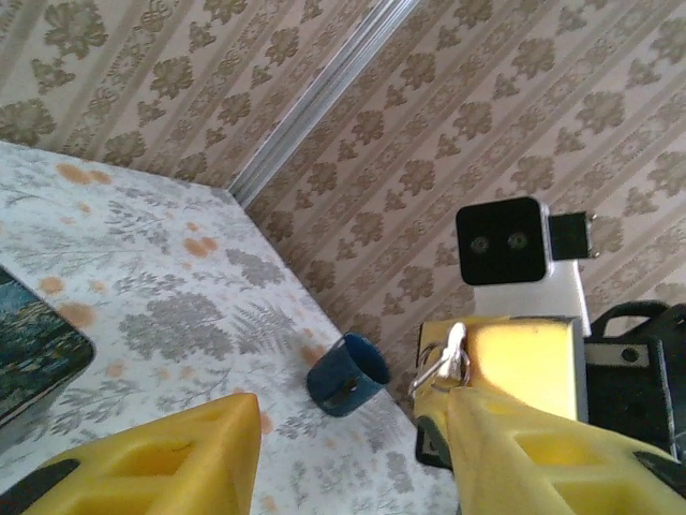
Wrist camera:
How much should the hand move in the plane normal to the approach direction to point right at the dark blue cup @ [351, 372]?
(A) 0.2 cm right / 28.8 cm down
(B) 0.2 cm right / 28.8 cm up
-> (A) 0.2 cm right / 28.8 cm down
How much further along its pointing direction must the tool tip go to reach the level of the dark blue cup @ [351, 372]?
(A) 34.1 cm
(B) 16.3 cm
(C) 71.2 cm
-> (A) 34.1 cm
